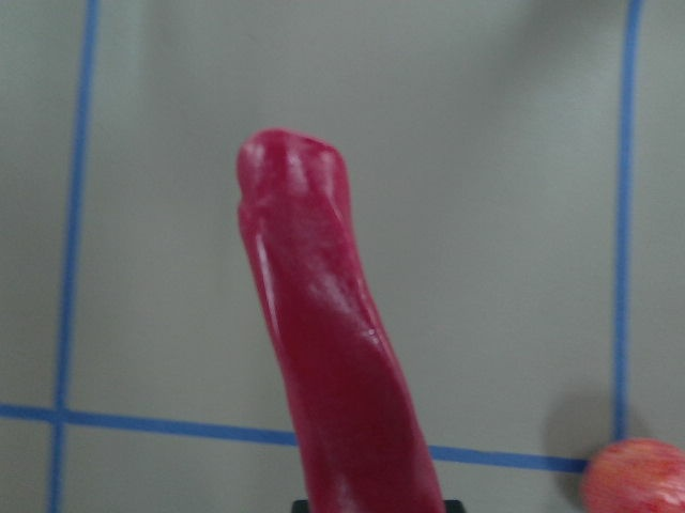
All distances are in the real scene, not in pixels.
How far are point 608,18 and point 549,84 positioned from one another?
0.213 ft

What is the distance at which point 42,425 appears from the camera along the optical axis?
0.373 m

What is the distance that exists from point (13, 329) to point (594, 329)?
43.0 centimetres

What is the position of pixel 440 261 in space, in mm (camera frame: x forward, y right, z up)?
(360, 71, -2)

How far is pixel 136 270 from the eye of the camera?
1.221 ft

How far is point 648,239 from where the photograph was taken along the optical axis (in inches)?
13.86

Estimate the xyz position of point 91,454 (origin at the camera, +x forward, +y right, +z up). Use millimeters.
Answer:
(370, -188, -147)

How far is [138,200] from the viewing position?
0.374m

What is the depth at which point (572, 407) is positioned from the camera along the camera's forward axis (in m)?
0.352

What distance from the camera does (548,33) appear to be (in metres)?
0.361

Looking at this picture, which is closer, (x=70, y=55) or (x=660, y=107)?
(x=660, y=107)

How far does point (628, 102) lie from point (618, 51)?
0.038 meters

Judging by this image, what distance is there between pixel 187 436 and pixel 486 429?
0.217 meters

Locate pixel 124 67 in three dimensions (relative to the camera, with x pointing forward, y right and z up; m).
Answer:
(0.377, -0.166, 0.145)

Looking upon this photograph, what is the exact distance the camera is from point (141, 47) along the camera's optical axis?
0.377 metres

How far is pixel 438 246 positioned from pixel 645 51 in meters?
0.205

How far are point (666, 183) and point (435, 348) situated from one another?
202 mm

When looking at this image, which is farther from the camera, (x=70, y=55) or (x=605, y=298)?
(x=70, y=55)

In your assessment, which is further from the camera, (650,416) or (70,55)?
(70,55)

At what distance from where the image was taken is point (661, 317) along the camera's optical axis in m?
0.350

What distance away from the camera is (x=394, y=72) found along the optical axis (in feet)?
1.202
